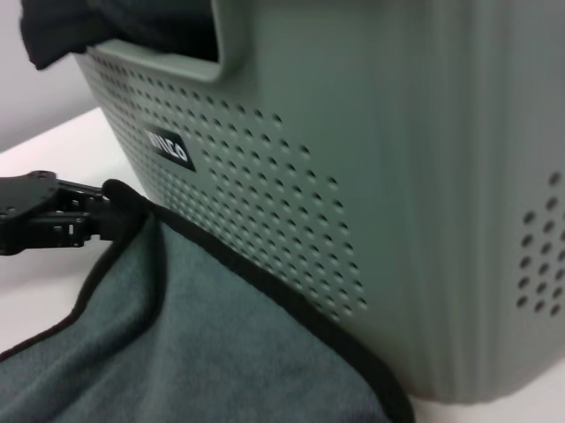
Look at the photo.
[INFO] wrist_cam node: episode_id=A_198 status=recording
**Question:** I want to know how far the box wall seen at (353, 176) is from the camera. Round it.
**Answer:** 21 centimeters

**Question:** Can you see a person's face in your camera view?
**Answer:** No, there is no face in view.

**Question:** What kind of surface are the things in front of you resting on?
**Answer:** A plain white surface

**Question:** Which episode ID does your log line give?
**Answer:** The log line gives the episode ID as A_198.

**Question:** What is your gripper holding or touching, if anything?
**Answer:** It is gripping the corner of a grey-green cloth with a black edge.

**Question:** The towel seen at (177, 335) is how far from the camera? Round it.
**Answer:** 34 centimeters

